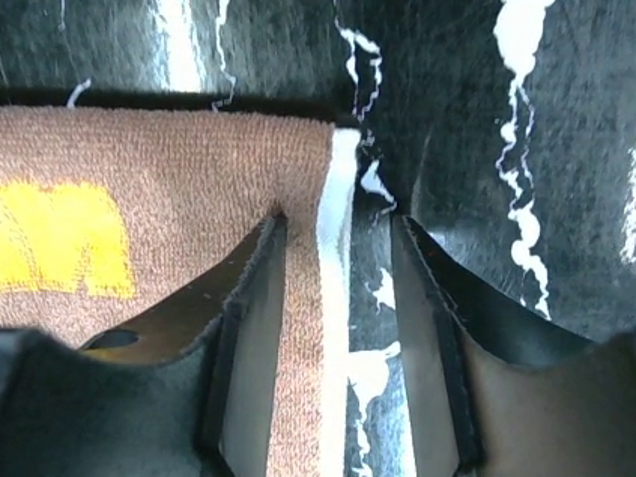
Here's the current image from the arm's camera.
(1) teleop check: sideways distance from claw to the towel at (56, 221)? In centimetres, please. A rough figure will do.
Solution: Left 7 cm.
